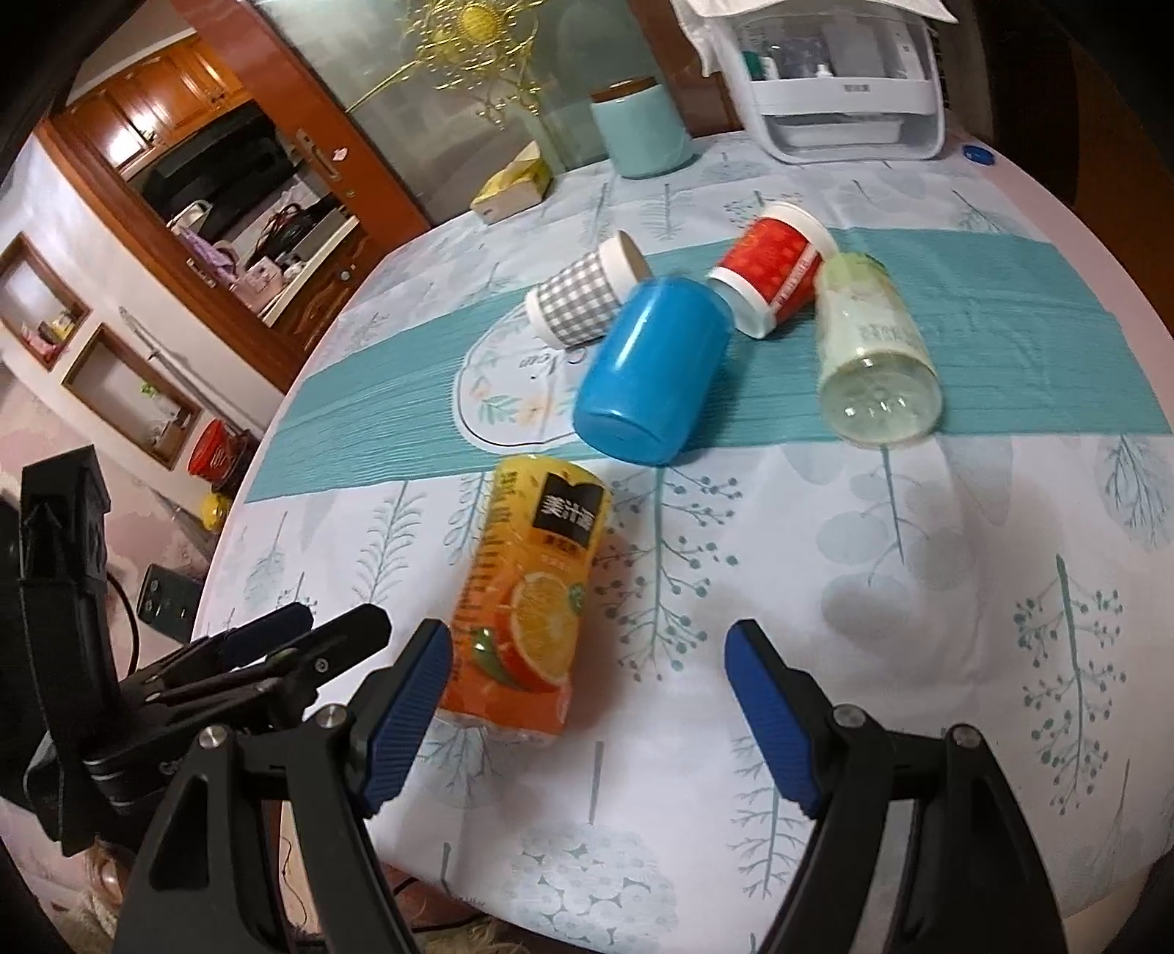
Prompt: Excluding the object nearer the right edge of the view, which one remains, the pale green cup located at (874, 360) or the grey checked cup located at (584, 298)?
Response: The grey checked cup

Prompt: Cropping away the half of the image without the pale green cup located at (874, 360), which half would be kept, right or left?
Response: Right

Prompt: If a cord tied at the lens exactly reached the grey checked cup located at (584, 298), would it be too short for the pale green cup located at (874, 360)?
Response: No

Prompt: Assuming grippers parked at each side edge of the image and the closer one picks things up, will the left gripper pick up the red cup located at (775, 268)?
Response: No

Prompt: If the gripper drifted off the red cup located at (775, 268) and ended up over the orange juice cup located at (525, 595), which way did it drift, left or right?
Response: Left

